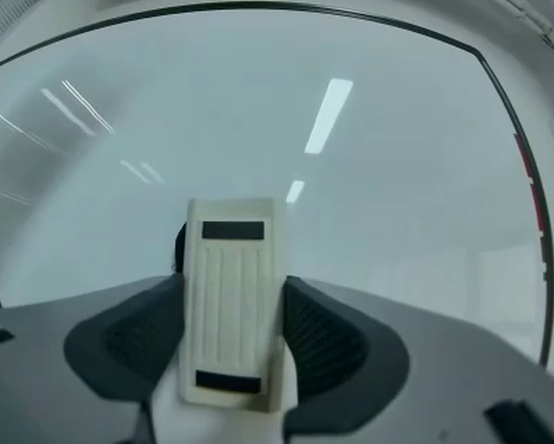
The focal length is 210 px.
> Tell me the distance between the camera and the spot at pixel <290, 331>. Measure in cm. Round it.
That's 10 cm.
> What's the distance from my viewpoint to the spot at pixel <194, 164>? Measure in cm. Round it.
16 cm from the camera.
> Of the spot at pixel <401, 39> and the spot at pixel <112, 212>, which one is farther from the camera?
Farther: the spot at pixel <401, 39>
